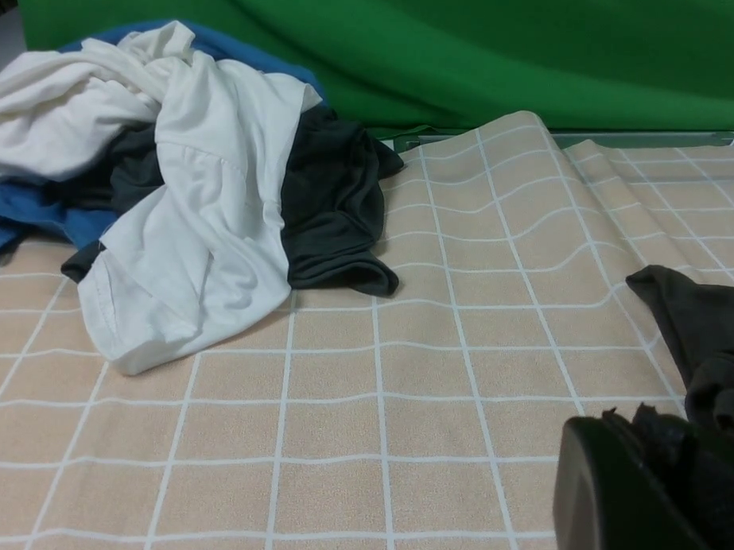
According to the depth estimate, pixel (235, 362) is 369 millimeters from the camera.
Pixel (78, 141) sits 462 millimeters from the camera.
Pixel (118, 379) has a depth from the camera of 357 millimeters.
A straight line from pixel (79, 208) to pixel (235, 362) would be 200 millimeters long.
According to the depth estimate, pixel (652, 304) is 378 millimeters from the camera.
